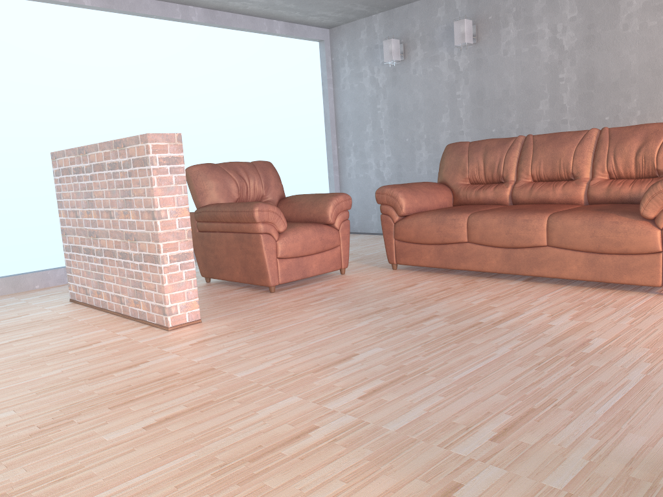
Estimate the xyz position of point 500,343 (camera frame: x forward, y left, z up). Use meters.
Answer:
(2.52, -0.74, -0.42)

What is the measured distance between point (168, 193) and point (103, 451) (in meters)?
1.61

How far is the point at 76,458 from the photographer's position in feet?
5.66

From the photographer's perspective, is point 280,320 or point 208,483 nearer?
point 208,483

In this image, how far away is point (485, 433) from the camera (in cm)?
170

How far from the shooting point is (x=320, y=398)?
205cm

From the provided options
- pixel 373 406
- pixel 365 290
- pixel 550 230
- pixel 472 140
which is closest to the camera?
pixel 373 406

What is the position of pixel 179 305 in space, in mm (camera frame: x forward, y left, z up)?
(3151, 837, -311)

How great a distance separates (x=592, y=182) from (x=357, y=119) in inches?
134

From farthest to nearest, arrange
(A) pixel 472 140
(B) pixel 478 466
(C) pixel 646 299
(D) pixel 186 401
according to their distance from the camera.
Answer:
(A) pixel 472 140 > (C) pixel 646 299 > (D) pixel 186 401 > (B) pixel 478 466

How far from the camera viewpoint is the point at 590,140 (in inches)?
158

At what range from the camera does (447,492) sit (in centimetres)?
141

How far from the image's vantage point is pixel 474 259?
3.90 m

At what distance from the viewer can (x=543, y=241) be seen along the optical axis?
354 centimetres

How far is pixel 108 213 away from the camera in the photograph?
3.45 m

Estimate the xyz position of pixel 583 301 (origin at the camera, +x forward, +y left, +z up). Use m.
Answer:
(3.13, -1.37, -0.29)

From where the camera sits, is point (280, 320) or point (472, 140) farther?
point (472, 140)

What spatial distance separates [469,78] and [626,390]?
4320 mm

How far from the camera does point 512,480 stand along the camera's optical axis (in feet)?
4.74

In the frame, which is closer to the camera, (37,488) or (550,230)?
(37,488)

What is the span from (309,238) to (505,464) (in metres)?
2.70

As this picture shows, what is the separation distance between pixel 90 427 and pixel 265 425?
1.99 ft

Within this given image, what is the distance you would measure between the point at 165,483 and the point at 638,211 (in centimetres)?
294
